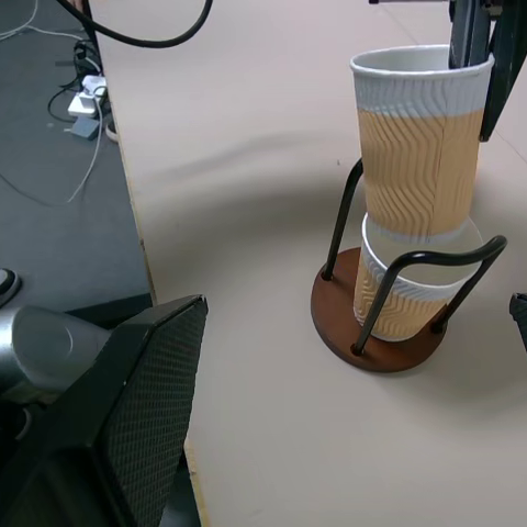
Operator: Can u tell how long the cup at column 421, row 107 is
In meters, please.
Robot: 0.093m
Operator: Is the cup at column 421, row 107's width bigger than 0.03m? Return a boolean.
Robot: True
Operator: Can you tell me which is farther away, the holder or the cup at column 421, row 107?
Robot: The holder
